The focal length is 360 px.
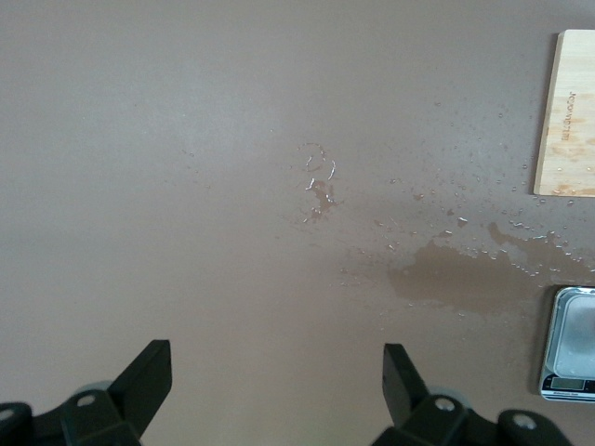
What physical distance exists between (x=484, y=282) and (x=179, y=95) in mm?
580

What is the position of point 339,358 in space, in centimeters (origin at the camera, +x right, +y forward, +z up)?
(6.9, 62.9, -23.0)

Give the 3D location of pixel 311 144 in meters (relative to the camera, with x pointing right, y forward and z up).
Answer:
(0.018, 0.566, 0.130)

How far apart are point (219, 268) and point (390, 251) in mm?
286

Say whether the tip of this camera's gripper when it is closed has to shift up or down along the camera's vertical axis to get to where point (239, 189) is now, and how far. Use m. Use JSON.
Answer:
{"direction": "up", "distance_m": 0.123}

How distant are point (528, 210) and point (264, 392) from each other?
544 mm

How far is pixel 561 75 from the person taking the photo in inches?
20.73

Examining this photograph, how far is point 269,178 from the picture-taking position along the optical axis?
1.894 ft

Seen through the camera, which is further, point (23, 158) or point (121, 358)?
point (121, 358)

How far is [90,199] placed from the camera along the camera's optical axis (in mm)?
590

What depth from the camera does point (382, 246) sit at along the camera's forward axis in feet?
1.94

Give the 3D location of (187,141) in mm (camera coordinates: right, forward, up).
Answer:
(-179, 569, 135)

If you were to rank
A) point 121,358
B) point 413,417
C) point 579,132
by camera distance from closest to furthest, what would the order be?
point 413,417, point 579,132, point 121,358

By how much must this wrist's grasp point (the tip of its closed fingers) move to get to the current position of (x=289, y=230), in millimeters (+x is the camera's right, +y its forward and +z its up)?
(-7, 427, 56)

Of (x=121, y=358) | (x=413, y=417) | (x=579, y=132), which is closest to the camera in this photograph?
(x=413, y=417)

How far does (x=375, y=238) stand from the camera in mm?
590

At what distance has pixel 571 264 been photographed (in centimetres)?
58.8

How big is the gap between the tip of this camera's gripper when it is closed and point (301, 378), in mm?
517

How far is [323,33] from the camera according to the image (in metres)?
0.54

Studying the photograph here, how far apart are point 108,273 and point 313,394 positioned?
41.7cm

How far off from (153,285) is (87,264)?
0.12m

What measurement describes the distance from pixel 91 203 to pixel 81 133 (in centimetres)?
11.4

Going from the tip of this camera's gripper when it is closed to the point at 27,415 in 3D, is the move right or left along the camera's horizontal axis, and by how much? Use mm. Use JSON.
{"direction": "left", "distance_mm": 69}

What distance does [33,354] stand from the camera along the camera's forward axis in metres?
0.64

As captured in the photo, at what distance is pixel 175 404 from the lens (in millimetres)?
654

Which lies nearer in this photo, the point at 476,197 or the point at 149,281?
the point at 476,197
